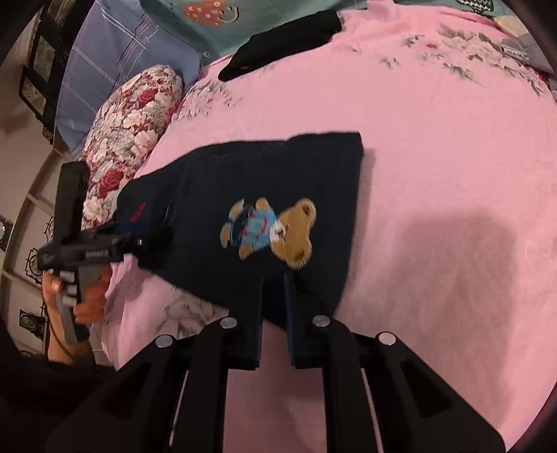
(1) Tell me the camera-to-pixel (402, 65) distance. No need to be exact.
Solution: I'd estimate 7 inches.
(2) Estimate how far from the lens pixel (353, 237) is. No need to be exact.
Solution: Estimated at 5 inches.
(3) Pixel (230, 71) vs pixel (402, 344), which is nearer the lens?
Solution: Pixel (402, 344) sits closer.
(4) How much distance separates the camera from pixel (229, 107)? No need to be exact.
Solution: Depth: 14 inches.
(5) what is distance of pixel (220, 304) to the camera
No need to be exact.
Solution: I'd estimate 6 inches.
